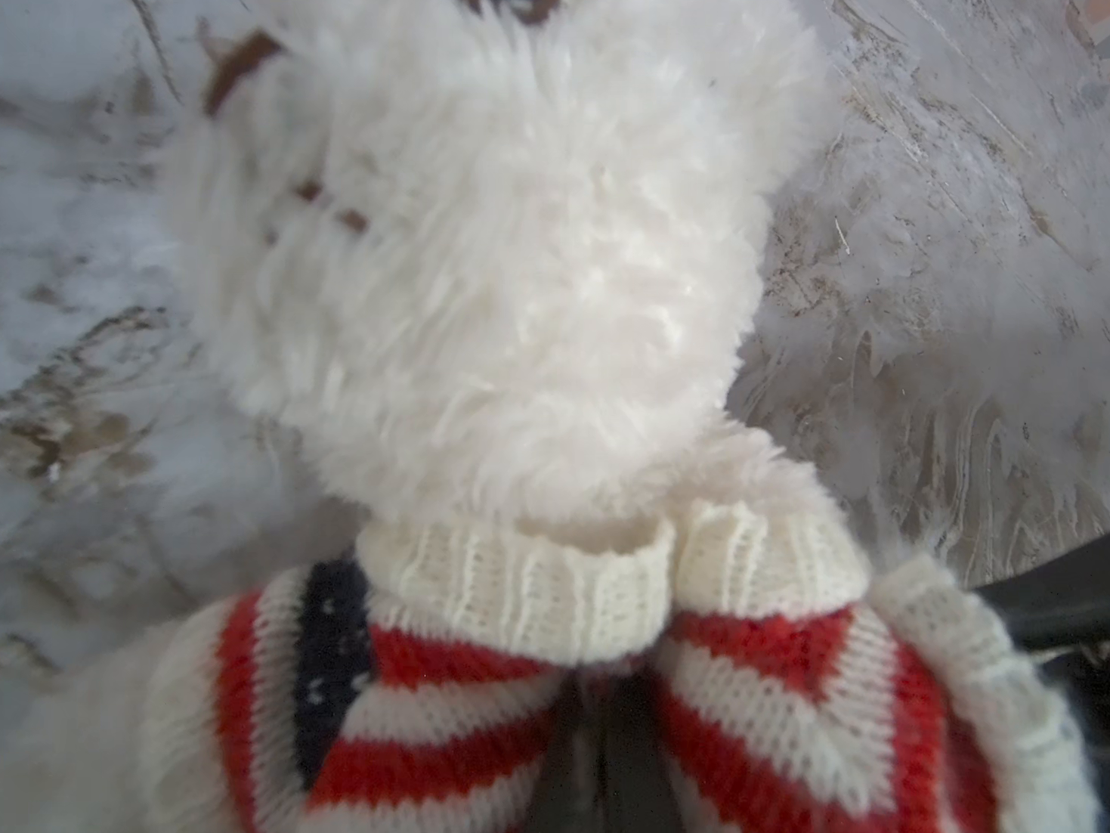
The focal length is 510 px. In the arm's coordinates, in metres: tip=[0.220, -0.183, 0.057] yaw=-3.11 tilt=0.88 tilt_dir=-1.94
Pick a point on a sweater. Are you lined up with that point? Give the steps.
Sweater: at (447, 715)
Spot straight below the gripper: (595, 704)
Gap right in the picture ≈ -0.029 m
Gap up in the picture ≈ 0.002 m
Picture right, in the arm's axes = (cos(yaw), sin(yaw)) = (cos(-3.11), sin(-3.11)) = (-1.000, -0.032)
Picture up, in the arm's axes = (-sin(yaw), cos(yaw)) = (0.032, -1.000)
Move = gap right × picture right + gap up × picture up = -0.029 × (-1.000, -0.032) + 0.002 × (0.032, -1.000) = (0.029, -0.001) m
Target = tip + move = (0.220, -0.183) + (0.029, -0.001) = (0.249, -0.184) m
Length of the move = √(0.029² + (-0.001)²) = 0.029 m
Lined up (within 0.02 m)? 0.029 ≥ 0.02, so no
